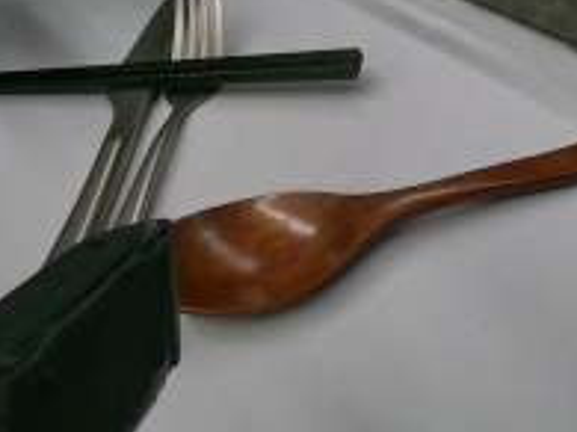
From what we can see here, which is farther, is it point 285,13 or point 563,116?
point 285,13

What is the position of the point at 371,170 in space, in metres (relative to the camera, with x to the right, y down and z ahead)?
(0.028, -0.015, 0.211)

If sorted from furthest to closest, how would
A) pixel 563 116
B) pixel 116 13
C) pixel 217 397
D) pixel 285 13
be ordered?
pixel 116 13
pixel 285 13
pixel 563 116
pixel 217 397

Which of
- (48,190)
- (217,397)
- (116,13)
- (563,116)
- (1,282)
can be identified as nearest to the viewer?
(217,397)

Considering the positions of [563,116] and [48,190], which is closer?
[563,116]

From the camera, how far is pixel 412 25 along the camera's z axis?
25.9 centimetres

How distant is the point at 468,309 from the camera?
0.167m

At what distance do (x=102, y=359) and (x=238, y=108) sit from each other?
18.9cm

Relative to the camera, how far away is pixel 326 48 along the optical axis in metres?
0.264

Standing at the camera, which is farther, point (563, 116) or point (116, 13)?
point (116, 13)

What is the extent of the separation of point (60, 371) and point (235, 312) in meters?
0.114

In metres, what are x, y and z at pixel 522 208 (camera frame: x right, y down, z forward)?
(0.069, -0.002, 0.183)

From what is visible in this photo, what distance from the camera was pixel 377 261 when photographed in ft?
0.611

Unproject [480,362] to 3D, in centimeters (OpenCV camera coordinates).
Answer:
(4.8, 3.7, 15.6)

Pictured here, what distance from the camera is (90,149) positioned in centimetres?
26.1

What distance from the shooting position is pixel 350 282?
0.605ft

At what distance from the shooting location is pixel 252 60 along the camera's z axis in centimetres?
25.4

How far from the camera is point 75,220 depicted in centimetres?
22.9

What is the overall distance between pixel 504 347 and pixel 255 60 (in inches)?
5.90

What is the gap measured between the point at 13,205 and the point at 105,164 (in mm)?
36

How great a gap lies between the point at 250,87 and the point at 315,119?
3.8 centimetres

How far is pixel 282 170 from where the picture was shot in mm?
223
